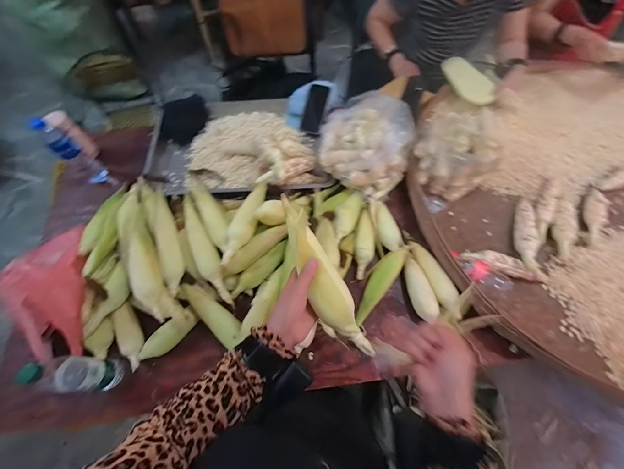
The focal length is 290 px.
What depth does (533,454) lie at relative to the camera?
1.175 metres

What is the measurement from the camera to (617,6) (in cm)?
99.5

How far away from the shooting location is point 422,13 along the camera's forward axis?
100.0 cm

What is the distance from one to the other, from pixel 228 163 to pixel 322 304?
70.5 cm

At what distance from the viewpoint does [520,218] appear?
81.2cm

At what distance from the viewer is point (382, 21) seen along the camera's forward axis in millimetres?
1125

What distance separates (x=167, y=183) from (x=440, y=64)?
1.087 m

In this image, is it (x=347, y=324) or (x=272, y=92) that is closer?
(x=347, y=324)

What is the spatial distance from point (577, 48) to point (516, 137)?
43.3 centimetres

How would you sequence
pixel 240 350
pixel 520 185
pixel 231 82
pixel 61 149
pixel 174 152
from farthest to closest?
pixel 231 82
pixel 174 152
pixel 520 185
pixel 61 149
pixel 240 350

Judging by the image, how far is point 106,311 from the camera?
70.0 centimetres

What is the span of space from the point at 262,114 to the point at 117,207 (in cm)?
58.7

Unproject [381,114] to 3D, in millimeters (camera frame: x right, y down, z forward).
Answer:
(198, -339, 816)

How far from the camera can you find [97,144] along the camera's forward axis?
3.387ft

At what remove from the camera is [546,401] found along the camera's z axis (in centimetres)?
121.0

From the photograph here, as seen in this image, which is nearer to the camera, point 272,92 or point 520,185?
point 520,185

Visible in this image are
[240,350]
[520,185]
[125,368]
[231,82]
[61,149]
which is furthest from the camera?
[231,82]

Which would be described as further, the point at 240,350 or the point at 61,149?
the point at 61,149

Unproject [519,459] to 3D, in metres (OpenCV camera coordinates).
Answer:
(0.858, 0.927, 1.185)

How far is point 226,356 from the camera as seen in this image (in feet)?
1.248

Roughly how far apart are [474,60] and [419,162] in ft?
2.032

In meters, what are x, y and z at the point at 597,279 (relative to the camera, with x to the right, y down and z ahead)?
(0.768, 0.120, 0.768)

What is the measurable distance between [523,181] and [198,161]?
1.056 metres
